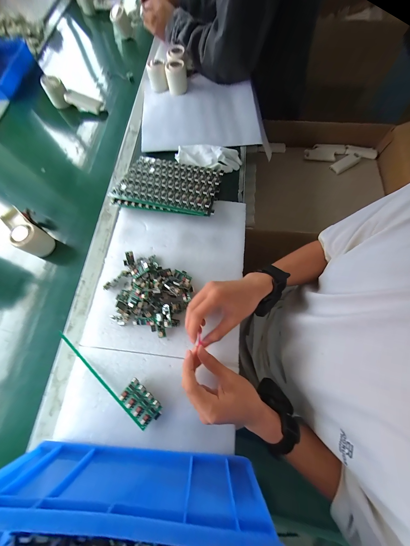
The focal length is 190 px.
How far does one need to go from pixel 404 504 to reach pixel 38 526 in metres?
0.330

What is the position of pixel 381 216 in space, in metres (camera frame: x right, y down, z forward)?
(0.214, -0.069, 0.229)

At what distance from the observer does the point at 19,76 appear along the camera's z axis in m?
0.602

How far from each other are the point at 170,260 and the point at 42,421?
0.356m

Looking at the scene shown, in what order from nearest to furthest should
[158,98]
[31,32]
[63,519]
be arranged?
[63,519], [158,98], [31,32]

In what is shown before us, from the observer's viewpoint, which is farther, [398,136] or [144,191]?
[398,136]

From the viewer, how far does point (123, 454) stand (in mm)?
280

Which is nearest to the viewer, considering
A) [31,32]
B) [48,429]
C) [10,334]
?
[48,429]

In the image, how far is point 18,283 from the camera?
0.879 metres

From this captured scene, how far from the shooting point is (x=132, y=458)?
0.276 m

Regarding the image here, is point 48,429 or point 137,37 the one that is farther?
point 137,37

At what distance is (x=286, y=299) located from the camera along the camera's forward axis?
0.464 metres

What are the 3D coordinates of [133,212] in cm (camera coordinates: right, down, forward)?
(-15.3, -13.1, 40.6)

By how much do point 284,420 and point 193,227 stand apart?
0.366 metres

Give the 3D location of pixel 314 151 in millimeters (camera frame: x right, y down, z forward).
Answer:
(396, -440, 685)

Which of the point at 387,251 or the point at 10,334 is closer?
the point at 387,251

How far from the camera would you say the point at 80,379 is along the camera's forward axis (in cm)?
31.3

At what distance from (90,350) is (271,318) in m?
0.383

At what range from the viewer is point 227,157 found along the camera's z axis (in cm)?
46.8

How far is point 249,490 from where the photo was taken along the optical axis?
0.231 m

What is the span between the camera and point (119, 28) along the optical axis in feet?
2.223

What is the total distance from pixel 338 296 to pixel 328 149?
702 millimetres

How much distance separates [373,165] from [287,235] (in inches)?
18.73
